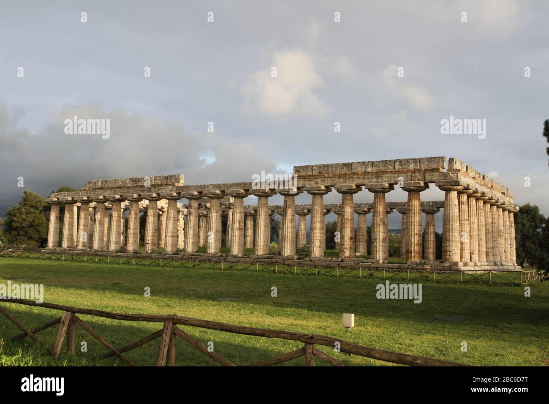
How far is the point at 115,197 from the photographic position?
5619 centimetres

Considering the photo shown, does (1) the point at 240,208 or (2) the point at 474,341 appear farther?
(1) the point at 240,208

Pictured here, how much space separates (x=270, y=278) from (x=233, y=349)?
19741 mm

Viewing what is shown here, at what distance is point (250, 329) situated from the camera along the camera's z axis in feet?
29.0

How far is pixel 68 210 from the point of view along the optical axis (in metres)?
62.6

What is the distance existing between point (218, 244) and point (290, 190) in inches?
439

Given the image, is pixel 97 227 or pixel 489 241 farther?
pixel 97 227

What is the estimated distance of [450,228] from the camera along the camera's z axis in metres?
37.1

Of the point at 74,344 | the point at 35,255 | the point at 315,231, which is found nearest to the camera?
the point at 74,344

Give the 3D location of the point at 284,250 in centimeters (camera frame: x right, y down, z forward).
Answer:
(98, 476, 4372)

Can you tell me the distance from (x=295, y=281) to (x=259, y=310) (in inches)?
400

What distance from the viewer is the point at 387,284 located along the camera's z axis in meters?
28.6

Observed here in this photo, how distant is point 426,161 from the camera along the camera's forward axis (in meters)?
37.6

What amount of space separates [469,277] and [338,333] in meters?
18.2

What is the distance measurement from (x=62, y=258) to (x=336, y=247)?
146 ft

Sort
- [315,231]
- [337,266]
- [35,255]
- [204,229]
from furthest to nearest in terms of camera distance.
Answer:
[204,229], [35,255], [315,231], [337,266]

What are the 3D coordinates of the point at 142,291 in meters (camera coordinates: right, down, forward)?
(-7.89, 5.37, 26.53)

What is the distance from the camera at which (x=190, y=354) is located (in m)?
12.5

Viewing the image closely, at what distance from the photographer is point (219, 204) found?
50.7 metres

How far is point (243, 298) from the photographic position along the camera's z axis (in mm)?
24891

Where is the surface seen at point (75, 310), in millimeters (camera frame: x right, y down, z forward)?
(-4716, 2581, 10531)

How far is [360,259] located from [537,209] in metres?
45.3

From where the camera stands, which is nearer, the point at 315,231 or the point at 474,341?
the point at 474,341
